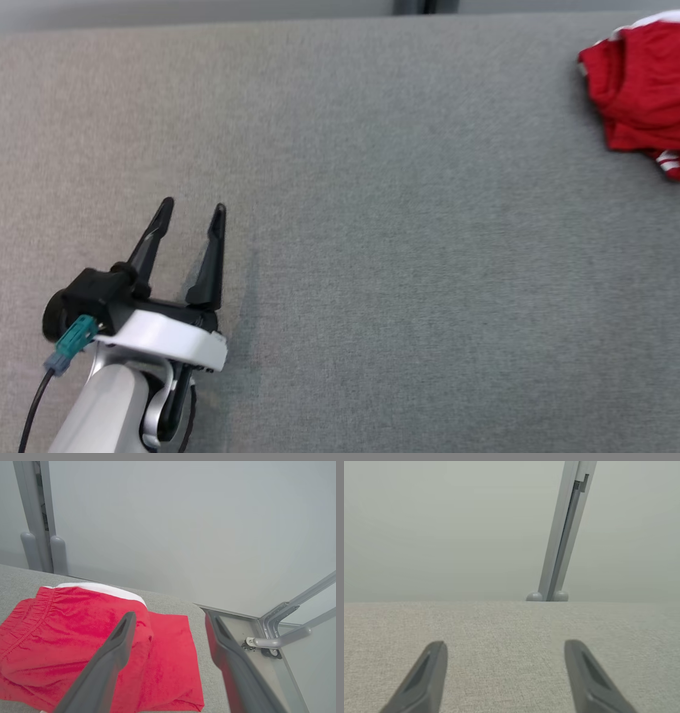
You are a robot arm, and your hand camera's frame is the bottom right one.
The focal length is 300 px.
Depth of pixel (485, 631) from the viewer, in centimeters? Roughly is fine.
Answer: That's 30 centimeters.
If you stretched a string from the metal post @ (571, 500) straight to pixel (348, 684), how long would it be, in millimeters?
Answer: My estimate is 524 millimeters.
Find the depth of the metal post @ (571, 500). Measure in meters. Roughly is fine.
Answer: Maybe 0.61 meters.
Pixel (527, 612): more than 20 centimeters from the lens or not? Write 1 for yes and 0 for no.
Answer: 1
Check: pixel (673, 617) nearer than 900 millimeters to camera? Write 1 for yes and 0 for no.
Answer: 1
